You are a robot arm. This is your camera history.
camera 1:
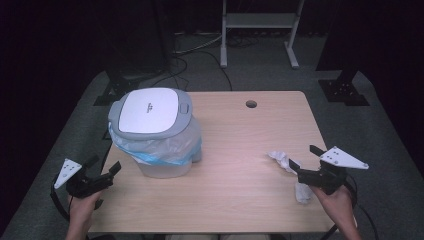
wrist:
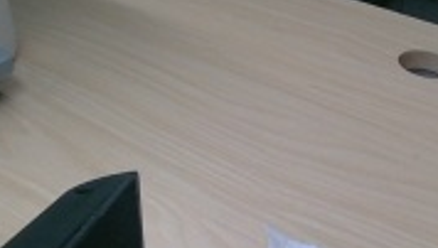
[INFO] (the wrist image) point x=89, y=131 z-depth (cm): 36.1
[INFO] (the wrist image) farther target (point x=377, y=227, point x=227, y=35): point x=227, y=35
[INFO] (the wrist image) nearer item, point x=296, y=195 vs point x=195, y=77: point x=296, y=195
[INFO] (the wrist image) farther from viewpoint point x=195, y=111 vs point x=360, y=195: point x=195, y=111
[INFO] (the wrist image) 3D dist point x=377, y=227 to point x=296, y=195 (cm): 5.0
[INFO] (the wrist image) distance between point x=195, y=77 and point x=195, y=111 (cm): 4.8
